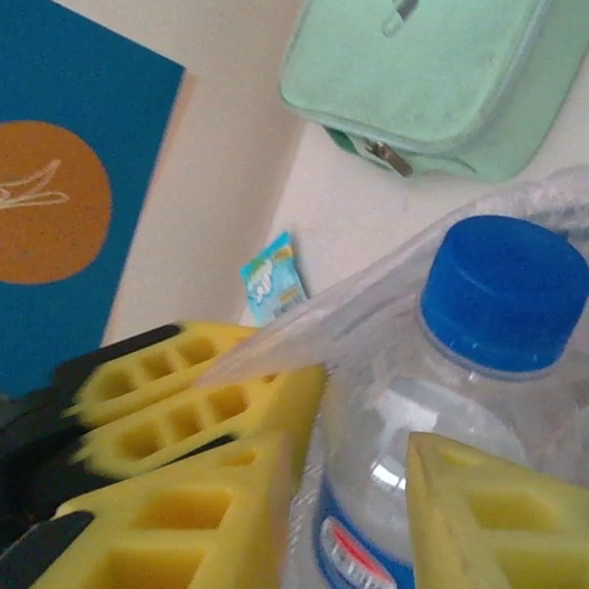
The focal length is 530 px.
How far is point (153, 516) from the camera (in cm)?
6.9
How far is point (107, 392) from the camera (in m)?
0.148
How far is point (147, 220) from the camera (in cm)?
58.8
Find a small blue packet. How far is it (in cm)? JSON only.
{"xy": [271, 276], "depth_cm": 59.9}
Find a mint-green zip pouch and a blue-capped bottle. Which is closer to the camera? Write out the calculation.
Mint-green zip pouch: at (433, 59), depth ≈ 39.2 cm
Blue-capped bottle: at (511, 296), depth ≈ 9.4 cm
Compare the depths: 9.4 < 39.2
Answer: blue-capped bottle
